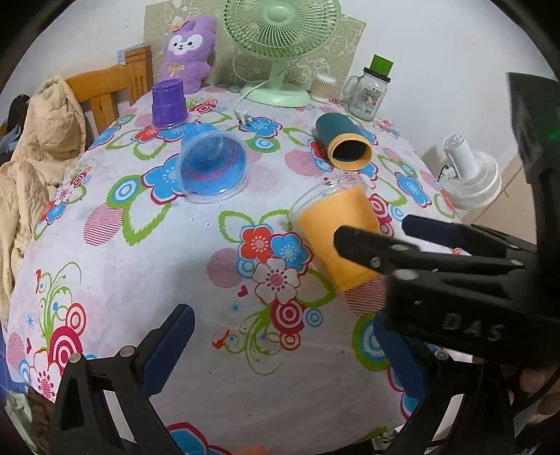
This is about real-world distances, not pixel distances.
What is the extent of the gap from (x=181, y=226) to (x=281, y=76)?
43.4 centimetres

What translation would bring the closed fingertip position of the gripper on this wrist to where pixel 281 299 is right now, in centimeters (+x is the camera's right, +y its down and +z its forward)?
(0.0, 1.1, 4.4)

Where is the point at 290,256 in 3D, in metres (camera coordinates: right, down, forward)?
(0.007, 0.011, 0.200)

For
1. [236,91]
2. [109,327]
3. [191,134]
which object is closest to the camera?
[109,327]

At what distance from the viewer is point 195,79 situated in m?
0.374

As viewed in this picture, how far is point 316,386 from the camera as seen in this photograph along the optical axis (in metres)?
0.139

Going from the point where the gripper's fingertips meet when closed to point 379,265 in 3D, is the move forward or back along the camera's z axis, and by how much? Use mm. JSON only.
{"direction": "back", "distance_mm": 38}

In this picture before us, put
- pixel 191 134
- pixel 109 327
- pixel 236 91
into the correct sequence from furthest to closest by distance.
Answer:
pixel 236 91 → pixel 191 134 → pixel 109 327

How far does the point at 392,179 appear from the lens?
320 millimetres

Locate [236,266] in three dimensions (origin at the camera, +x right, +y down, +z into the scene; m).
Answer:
(-0.040, 0.019, 0.184)

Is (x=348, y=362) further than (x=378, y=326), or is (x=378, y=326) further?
(x=348, y=362)

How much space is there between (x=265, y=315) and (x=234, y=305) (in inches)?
1.03

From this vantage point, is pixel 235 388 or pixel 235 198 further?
pixel 235 198

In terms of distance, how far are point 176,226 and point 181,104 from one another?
0.236 meters

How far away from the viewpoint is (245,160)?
208 millimetres

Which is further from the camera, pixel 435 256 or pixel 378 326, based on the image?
pixel 378 326

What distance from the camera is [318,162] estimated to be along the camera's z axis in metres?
0.295

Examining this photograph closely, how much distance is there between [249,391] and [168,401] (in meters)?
0.062

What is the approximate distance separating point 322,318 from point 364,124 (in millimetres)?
491

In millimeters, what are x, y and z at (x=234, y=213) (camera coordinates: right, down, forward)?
(-49, -32, 215)

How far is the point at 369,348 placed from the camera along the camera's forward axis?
16.2 centimetres

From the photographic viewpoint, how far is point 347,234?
0.115 metres

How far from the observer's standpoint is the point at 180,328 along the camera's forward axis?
0.090m

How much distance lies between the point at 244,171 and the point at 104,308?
0.194m

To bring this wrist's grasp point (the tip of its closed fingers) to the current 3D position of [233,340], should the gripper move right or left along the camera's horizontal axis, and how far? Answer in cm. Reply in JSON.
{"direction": "left", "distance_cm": 3.7}

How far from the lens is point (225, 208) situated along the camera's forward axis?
0.217m

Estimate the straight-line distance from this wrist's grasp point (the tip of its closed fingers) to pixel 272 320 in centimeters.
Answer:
4.3
